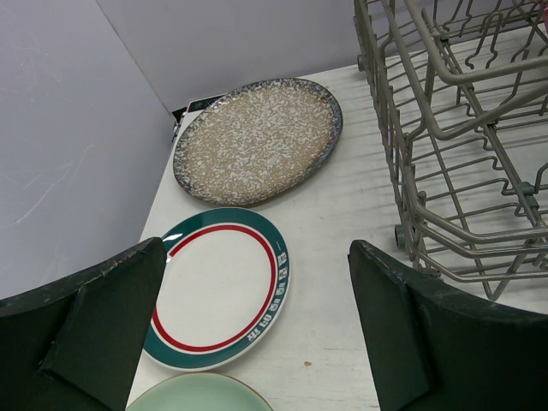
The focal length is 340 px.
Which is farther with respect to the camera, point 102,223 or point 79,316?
point 102,223

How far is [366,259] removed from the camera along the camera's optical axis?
0.123m

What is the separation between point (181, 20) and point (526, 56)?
20.11 inches

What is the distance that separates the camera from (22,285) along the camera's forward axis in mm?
355

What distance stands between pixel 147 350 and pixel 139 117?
40.4 cm

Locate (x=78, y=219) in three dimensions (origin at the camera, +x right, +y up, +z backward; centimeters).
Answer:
(-24.6, -1.4, -43.4)

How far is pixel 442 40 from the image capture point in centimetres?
49.3

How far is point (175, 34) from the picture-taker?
57.1 centimetres

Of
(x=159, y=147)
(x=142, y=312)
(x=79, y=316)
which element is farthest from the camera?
(x=159, y=147)

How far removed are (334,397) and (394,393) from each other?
0.232 meters

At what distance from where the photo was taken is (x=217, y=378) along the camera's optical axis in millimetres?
314

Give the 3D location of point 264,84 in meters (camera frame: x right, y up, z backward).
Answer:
(-0.006, 0.224, -0.604)

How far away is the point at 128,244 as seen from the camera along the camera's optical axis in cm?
51.5

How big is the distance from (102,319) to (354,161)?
0.402 metres

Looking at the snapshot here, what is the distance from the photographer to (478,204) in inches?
13.90

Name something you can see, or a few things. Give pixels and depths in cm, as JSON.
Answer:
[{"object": "teal-rimmed white plate", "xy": [218, 287], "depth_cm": 39.3}, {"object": "pale green plate", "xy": [201, 396], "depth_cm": 31.4}, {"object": "speckled round plate", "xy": [258, 141], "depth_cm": 52.9}]

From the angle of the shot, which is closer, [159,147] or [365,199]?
[365,199]

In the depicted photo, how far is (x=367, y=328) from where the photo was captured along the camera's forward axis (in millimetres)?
123
